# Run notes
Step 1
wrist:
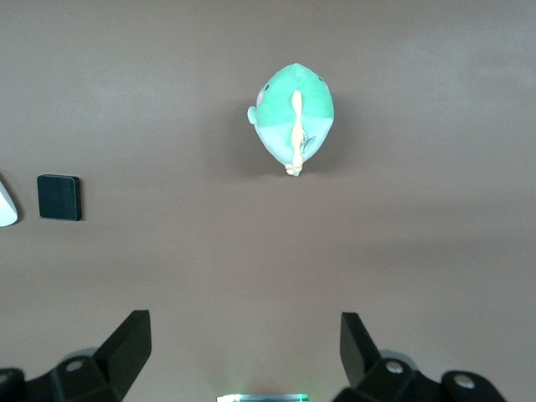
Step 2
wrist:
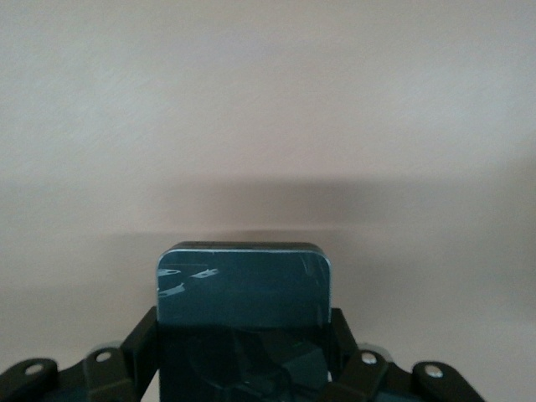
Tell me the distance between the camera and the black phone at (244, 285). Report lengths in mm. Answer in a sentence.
Relative to the camera, the black phone at (244, 285) sits at a depth of 135 mm.
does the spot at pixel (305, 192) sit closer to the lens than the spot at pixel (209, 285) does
no
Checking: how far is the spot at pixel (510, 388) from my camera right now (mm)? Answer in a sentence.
The spot at pixel (510, 388) sits 252 mm from the camera.
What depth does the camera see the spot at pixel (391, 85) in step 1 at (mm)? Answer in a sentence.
The depth of the spot at pixel (391, 85) in step 1 is 553 mm.
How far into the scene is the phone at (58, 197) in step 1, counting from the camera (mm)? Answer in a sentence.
The estimated depth of the phone at (58, 197) in step 1 from the camera is 602 mm.
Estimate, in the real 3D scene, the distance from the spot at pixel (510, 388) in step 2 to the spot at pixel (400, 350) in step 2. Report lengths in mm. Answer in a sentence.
The vector from the spot at pixel (510, 388) in step 2 to the spot at pixel (400, 350) in step 2 has a length of 101 mm.
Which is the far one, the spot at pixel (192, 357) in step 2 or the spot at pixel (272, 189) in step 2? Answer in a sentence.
Ranking the spot at pixel (192, 357) in step 2 and the spot at pixel (272, 189) in step 2 by depth, the farther comes out as the spot at pixel (272, 189) in step 2.
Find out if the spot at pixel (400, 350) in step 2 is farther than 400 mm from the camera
no
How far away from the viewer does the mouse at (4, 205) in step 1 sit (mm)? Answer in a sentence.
The estimated depth of the mouse at (4, 205) in step 1 from the camera is 611 mm.
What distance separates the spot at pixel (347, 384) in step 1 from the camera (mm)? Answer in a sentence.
From where the picture was taken, the spot at pixel (347, 384) in step 1 is about 674 mm away.
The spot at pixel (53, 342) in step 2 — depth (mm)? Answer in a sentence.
The spot at pixel (53, 342) in step 2 is at a depth of 207 mm.
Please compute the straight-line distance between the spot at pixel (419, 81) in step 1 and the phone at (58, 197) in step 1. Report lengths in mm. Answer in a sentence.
A straight line from the spot at pixel (419, 81) in step 1 to the phone at (58, 197) in step 1 would be 683 mm long.
